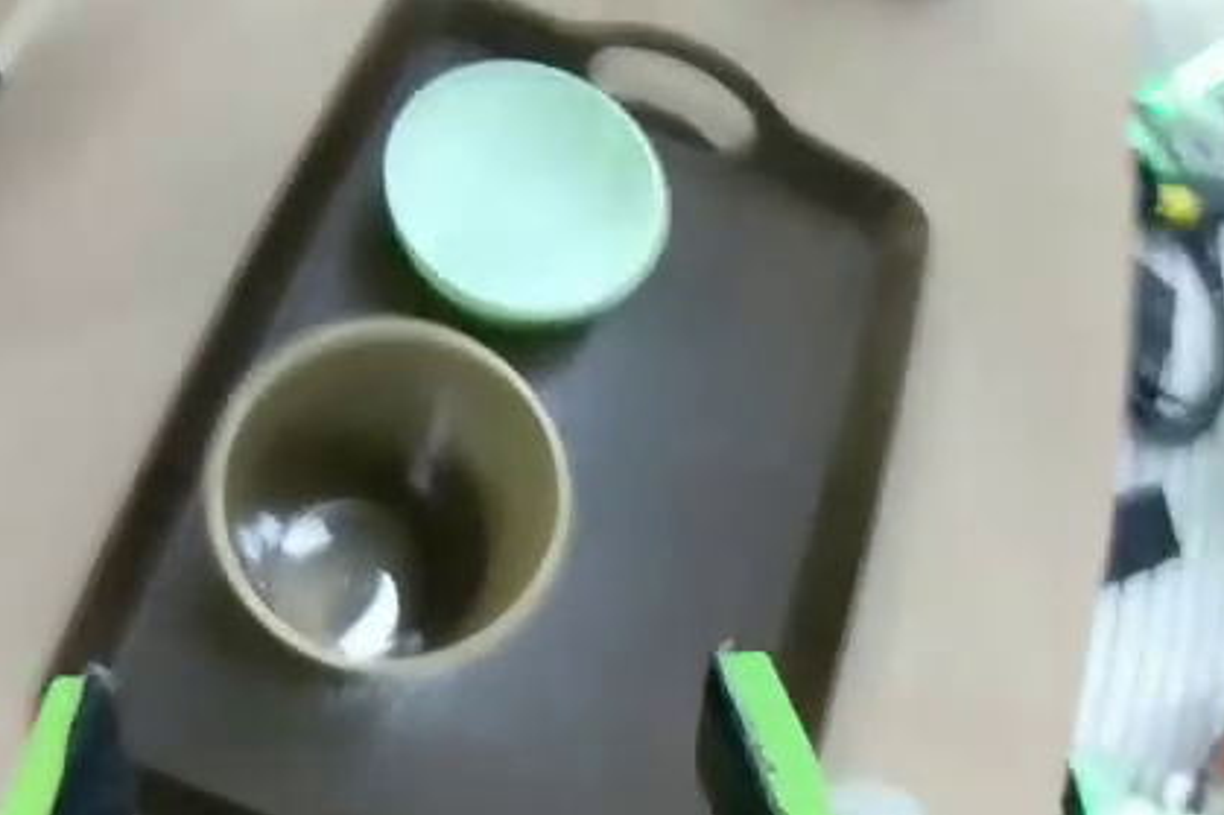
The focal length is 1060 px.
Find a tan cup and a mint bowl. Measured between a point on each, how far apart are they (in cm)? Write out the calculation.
Tan cup: at (395, 518), depth ≈ 40.9 cm
Mint bowl: at (527, 191), depth ≈ 42.3 cm
Difference in the image plane ≈ 14.0 cm
Depth difference = 42.3 - 40.9 = 1.4 cm
Total distance = √(difference in the image plane² + depth difference²) = √(14.0² + 1.4²) = 14.1 cm
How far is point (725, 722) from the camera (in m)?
0.13
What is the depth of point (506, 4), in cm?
48.0
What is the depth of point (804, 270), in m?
0.49
